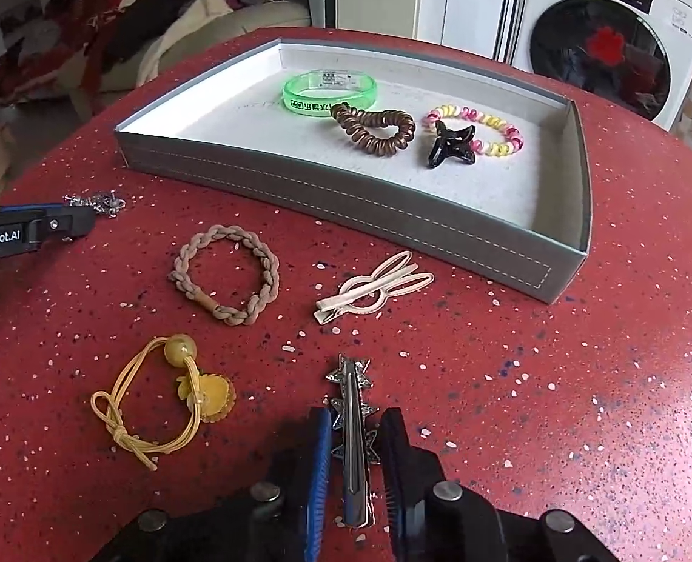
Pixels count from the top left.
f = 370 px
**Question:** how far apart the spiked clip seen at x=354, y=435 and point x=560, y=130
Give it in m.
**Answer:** 0.298

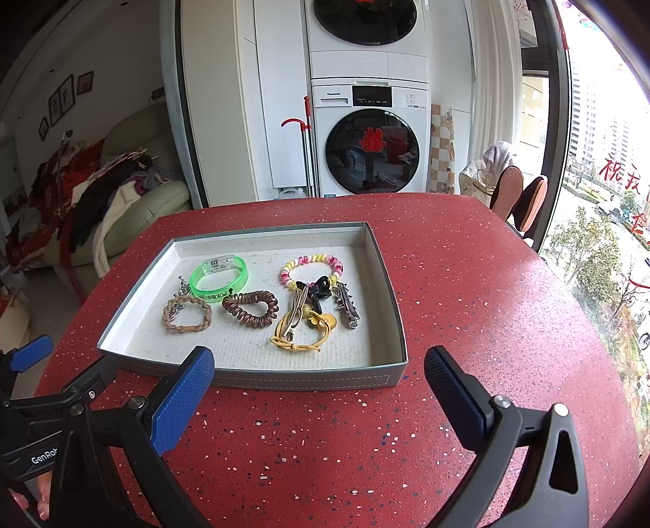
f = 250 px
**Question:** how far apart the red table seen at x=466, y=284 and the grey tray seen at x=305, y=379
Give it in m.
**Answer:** 0.222

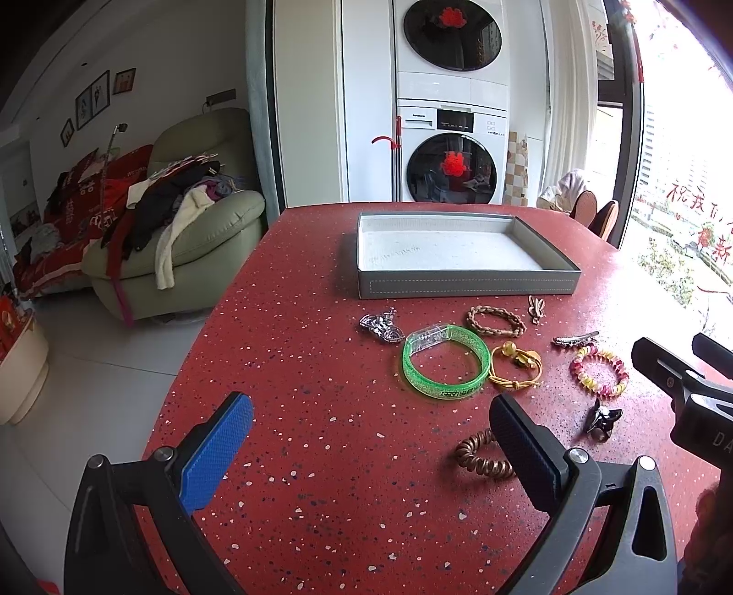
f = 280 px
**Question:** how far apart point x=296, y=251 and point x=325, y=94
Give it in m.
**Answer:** 0.910

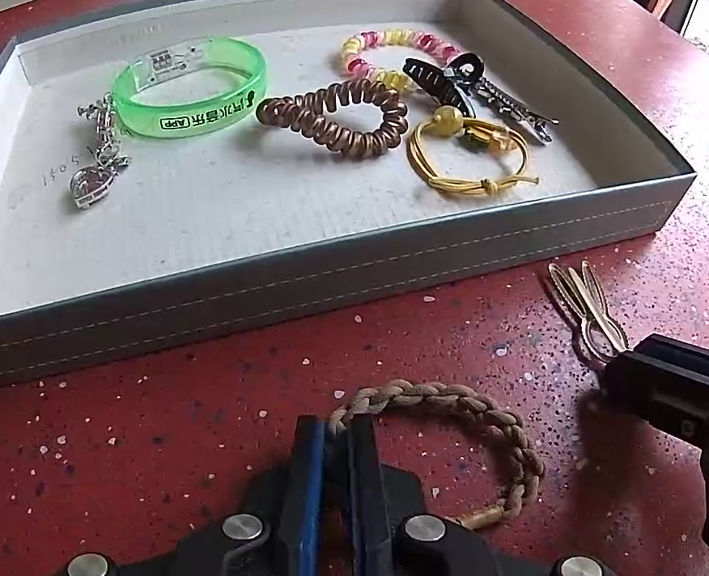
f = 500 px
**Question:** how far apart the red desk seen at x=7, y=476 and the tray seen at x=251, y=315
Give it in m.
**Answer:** 0.092

